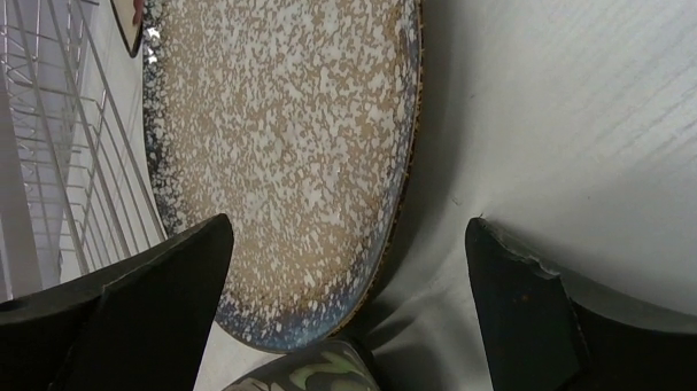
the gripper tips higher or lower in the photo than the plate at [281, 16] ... lower
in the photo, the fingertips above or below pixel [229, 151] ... below
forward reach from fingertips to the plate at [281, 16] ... 112 millimeters
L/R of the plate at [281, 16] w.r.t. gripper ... left
